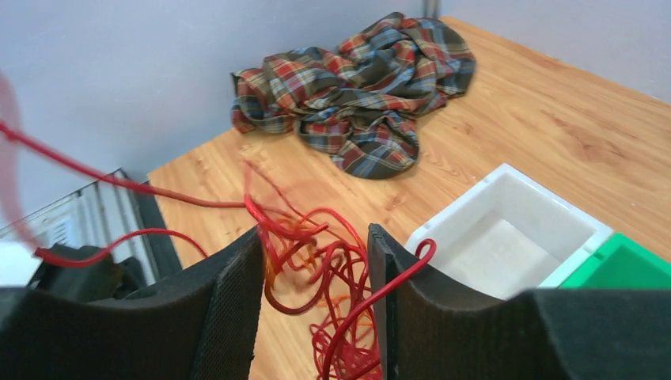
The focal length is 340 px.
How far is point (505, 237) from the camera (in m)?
0.406
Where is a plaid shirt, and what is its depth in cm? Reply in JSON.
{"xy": [348, 96], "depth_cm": 50.9}
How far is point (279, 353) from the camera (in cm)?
36.9
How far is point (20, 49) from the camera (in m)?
0.436
